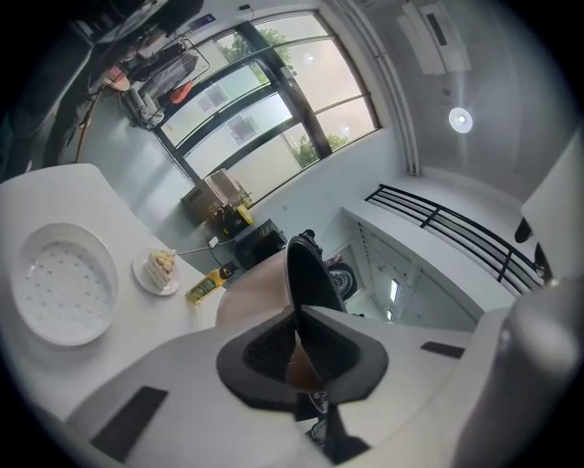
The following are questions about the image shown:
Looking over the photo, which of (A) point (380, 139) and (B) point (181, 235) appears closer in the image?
(B) point (181, 235)

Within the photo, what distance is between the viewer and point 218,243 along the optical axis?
203.5 cm

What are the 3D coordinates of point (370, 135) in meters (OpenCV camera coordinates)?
(1.682, -2.234, 2.441)

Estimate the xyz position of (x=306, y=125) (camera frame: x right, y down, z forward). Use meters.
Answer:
(0.230, -2.189, 2.300)

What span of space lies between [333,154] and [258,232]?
7.107 feet

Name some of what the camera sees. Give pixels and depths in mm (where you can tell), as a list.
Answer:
- small bottle [203, 290]: 382 mm
- steamer tray [67, 286]

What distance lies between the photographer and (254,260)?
2305 mm

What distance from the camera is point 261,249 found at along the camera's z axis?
223.5 centimetres

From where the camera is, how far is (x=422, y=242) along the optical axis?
183.0cm

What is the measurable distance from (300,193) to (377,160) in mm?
2062

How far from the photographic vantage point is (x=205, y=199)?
5.844 feet

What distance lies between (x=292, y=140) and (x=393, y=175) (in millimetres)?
2748

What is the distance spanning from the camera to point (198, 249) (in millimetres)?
1490

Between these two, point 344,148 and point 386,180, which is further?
point 386,180

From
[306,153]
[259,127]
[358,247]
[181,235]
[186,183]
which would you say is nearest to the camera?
[181,235]

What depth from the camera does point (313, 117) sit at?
223.3cm

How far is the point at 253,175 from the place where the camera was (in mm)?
2559

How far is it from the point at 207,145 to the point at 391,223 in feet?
12.527
